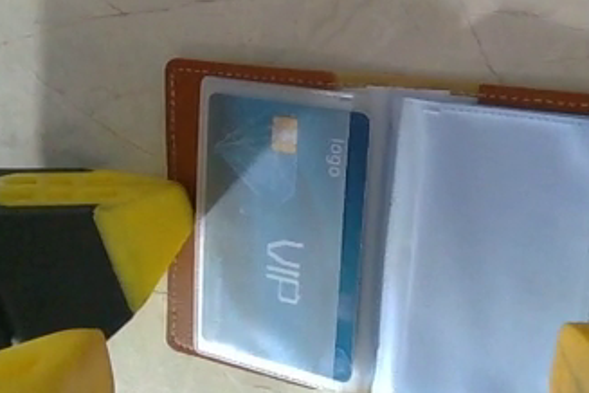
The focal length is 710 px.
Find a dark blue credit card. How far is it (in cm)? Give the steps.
Location: (283, 182)
Edge pixels: (270, 362), (288, 103)
Span in pixels = √((288 - 270)² + (362 - 103)²) = 260 px
Real span ≈ 8.4 cm
Distance = focal length · real span / span in pixels = 710 · 8.4 / 260 = 22.9 cm
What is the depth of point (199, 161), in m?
0.23
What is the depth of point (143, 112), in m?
0.24
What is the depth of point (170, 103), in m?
0.23
